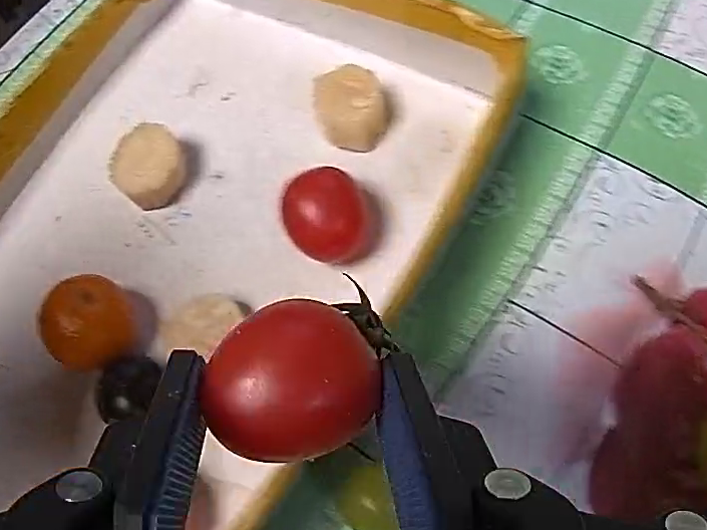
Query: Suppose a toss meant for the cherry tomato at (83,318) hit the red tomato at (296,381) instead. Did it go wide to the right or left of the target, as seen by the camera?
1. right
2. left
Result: 1
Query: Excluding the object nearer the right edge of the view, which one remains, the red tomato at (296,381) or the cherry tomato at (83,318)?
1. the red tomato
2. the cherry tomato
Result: 2
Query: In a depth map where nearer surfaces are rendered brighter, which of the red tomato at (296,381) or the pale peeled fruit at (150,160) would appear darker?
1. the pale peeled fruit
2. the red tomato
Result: 1
